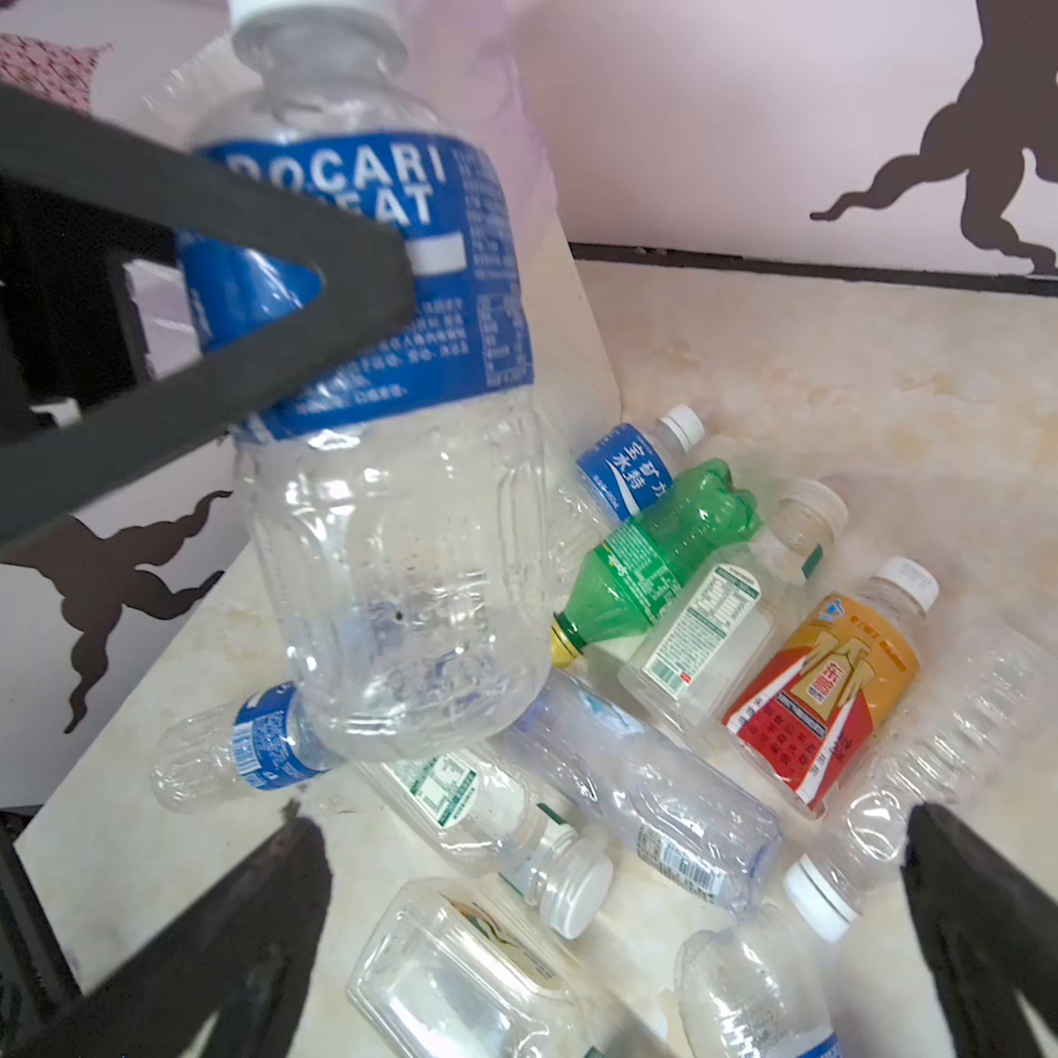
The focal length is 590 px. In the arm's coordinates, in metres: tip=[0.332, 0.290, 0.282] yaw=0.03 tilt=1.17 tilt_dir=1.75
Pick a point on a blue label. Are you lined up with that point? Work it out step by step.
Blue label: pixel (623, 468)
Where the gripper would land if lowered straight down: (784, 943)
Gap right in the image: about -0.056 m
Gap up in the image: about 0.246 m
Image right, in the arm's axes = (cos(yaw), sin(yaw)) = (cos(0.03), sin(0.03)) = (1.000, 0.030)
Image up, in the arm's axes = (-sin(yaw), cos(yaw)) = (-0.030, 1.000)
Move = gap right * image right + gap up * image up = -0.056 * (1.000, 0.030) + 0.246 * (-0.030, 1.000) = (-0.063, 0.244) m
Goal = tip + move = (0.332, 0.290) + (-0.063, 0.244) = (0.269, 0.534) m
Distance to move = sqrt((-0.063)^2 + 0.244^2) = 0.252 m
Lined up (within 0.02 m)? 0.252 >= 0.02, so no
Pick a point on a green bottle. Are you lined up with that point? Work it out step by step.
Green bottle: pixel (652, 553)
Where the gripper would land if lowered straight down: (784, 943)
Gap right in the image: about -0.041 m
Gap up in the image: about 0.182 m
Image right, in the arm's axes = (cos(yaw), sin(yaw)) = (cos(0.03), sin(0.03)) = (1.000, 0.030)
Image up, in the arm's axes = (-sin(yaw), cos(yaw)) = (-0.030, 1.000)
Move = gap right * image right + gap up * image up = -0.041 * (1.000, 0.030) + 0.182 * (-0.030, 1.000) = (-0.046, 0.181) m
Goal = tip + move = (0.332, 0.290) + (-0.046, 0.181) = (0.286, 0.471) m
Distance to move = sqrt((-0.046)^2 + 0.181^2) = 0.187 m
Lined up (within 0.02 m)? 0.187 >= 0.02, so no
